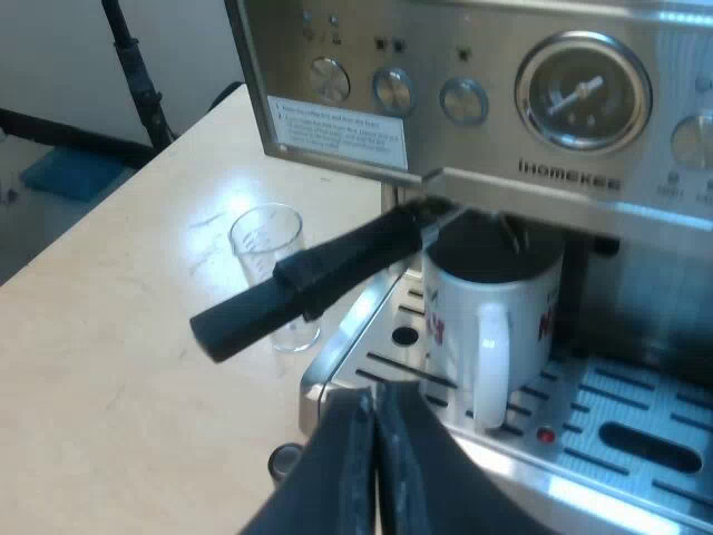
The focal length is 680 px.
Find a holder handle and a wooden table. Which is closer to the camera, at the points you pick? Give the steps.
Holder handle: pixel (302, 279), depth ≈ 31.4 cm
Wooden table: pixel (133, 334), depth ≈ 57.9 cm
Compare the depths: 31.4 < 57.9
Closer to the camera: holder handle
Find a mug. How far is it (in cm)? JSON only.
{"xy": [489, 322], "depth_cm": 36.3}
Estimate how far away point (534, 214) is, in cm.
28.4
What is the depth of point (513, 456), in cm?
39.9
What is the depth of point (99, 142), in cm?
213.6
